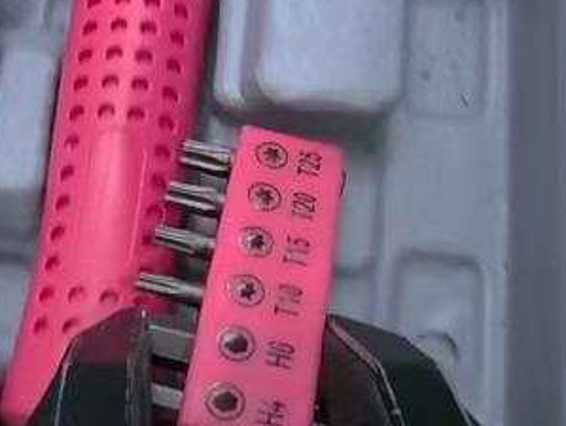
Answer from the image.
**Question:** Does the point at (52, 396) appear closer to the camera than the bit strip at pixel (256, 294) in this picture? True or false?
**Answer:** True

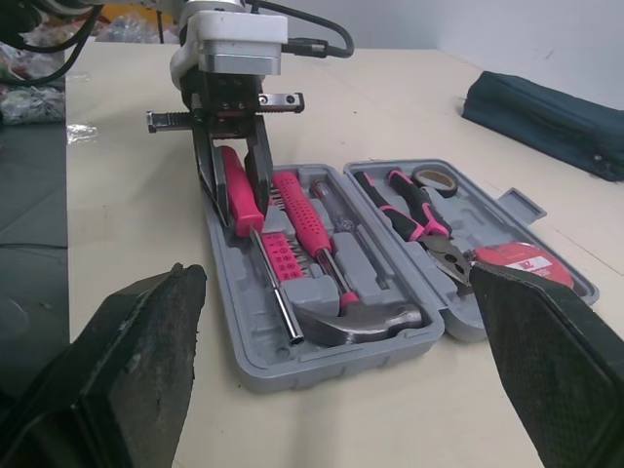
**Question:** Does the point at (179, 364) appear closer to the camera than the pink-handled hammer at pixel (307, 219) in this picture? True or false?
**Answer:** True

